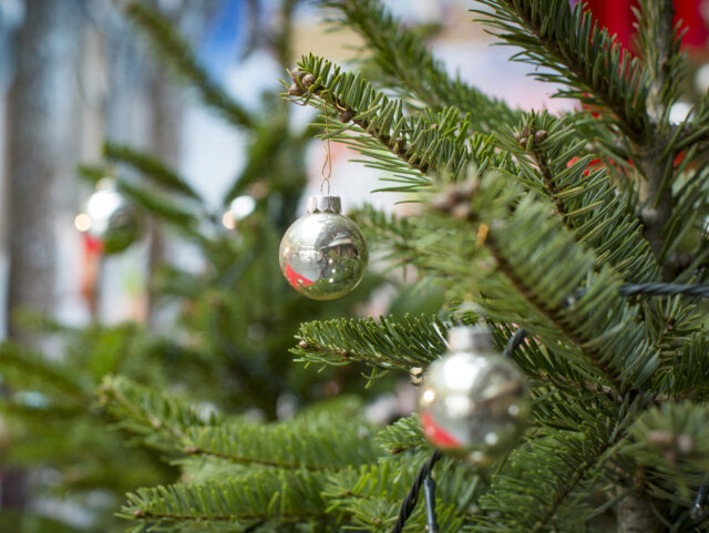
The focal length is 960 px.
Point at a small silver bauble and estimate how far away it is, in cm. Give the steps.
Position in the image: (473, 398)
Edges: (465, 326), (481, 463)
Span in the image = √((481 - 465)² + (463 - 326)²) = 138 px
True span ≈ 3.8 cm
Depth = focal length · true span / span in the image = 960 · 3.8 / 138 = 26.4 cm
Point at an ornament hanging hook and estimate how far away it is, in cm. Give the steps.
Position in the image: (326, 152)
Edges: (324, 98), (328, 195)
Span in the image = √((328 - 324)² + (195 - 98)²) = 97 px
True span ≈ 3.6 cm
Depth = focal length · true span / span in the image = 960 · 3.6 / 97 = 35.6 cm
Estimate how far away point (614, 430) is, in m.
0.310
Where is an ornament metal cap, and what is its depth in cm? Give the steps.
Position in the image: (470, 339)
Edges: (448, 337), (491, 340)
Span in the image = √((491 - 448)² + (340 - 337)²) = 43 px
True span ≈ 1.2 cm
Depth = focal length · true span / span in the image = 960 · 1.2 / 43 = 26.8 cm
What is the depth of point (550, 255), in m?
0.253
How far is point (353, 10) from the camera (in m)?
0.421
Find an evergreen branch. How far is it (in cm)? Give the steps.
Position in the image: (548, 285)
Edges: (473, 196), (644, 382)
Span in the image = √((644 - 473)² + (382 - 196)²) = 253 px
True span ≈ 6.9 cm
Depth = focal length · true span / span in the image = 960 · 6.9 / 253 = 26.2 cm
